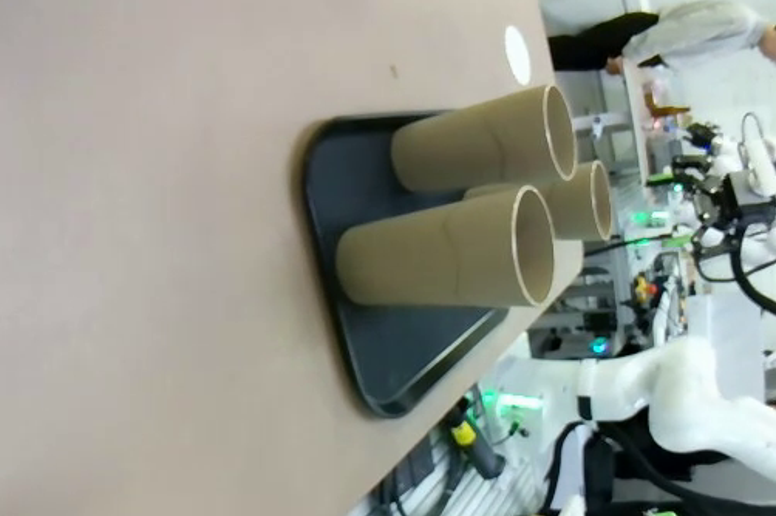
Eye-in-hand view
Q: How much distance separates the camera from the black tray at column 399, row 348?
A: 0.516 metres.
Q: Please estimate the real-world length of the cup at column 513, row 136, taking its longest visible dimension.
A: Roughly 0.171 metres.
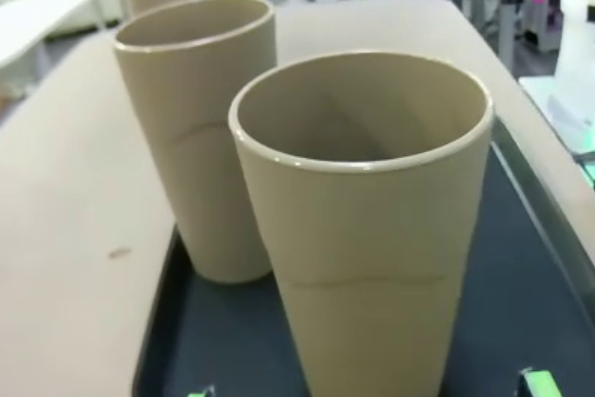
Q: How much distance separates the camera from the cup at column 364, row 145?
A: 0.226 metres.
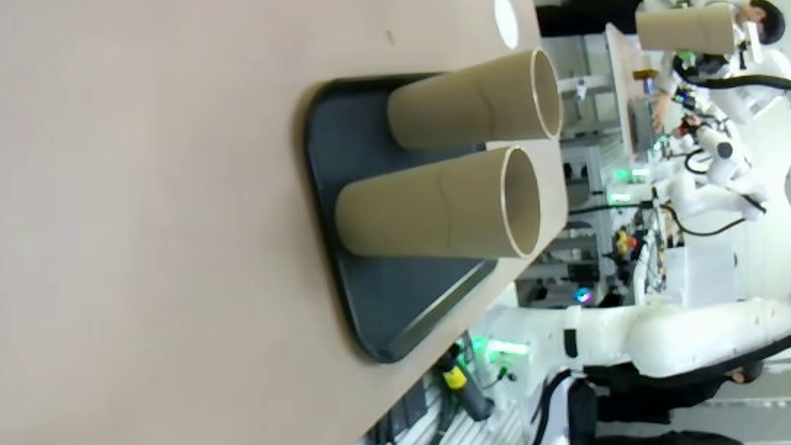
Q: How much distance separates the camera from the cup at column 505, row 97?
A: 0.442 metres.
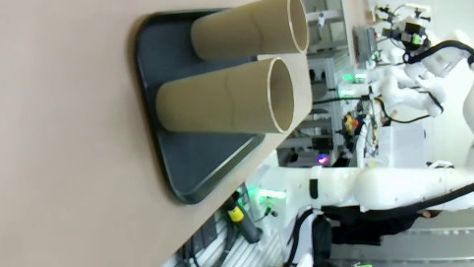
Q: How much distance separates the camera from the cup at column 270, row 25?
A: 0.442 metres.
